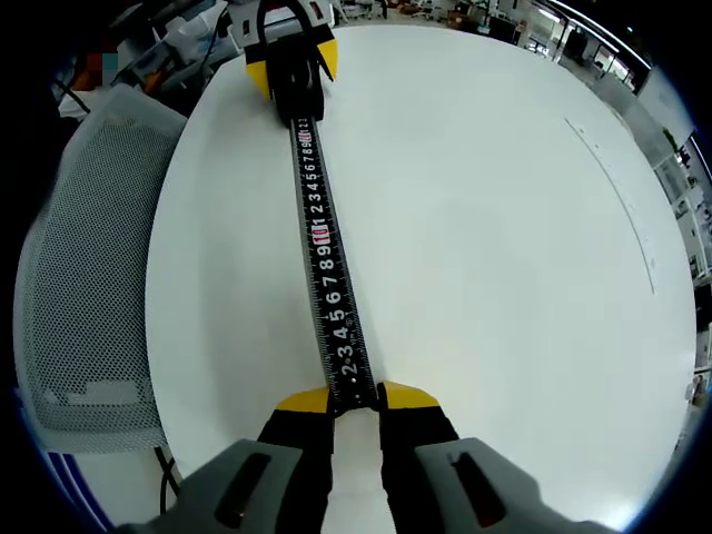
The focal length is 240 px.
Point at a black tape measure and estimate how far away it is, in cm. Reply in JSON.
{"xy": [339, 336], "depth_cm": 12.2}
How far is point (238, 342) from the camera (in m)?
0.14
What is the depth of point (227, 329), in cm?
13.9
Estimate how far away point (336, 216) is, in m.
0.15
